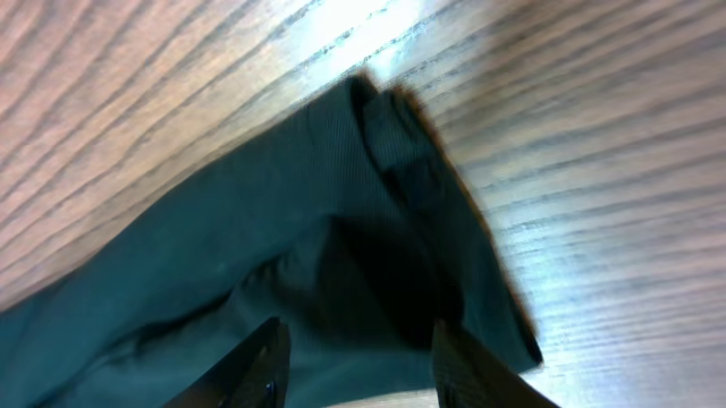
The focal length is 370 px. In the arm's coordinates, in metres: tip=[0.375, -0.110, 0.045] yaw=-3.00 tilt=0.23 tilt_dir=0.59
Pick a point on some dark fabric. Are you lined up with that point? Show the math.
Dark fabric: at (319, 232)
Going straight down, the gripper lands at: (385, 236)
Error right in the picture ≈ -0.025 m
Error up in the picture ≈ -0.003 m
Picture right, in the arm's axes = (cos(yaw), sin(yaw)) = (cos(-3.00), sin(-3.00)) = (-0.990, -0.141)
Picture up, in the arm's axes = (-sin(yaw), cos(yaw)) = (0.141, -0.990)
Move = error right * picture right + error up * picture up = -0.025 * (-0.990, -0.141) + (-0.003) * (0.141, -0.990) = (0.024, 0.006) m
New position = tip + move = (0.375, -0.110) + (0.024, 0.006) = (0.399, -0.104) m
Distance to move = sqrt(0.024^2 + 0.006^2) = 0.025 m
Lined up (within 0.02 m)? 0.025 >= 0.02, so no
